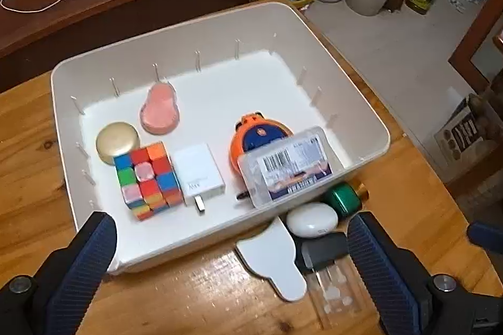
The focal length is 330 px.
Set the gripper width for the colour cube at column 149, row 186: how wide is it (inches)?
2.1 inches
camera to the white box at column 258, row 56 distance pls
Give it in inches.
18.4 inches
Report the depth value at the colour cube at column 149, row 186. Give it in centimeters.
29.9 centimeters
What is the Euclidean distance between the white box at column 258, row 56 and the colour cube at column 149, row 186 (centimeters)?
25.9 centimeters
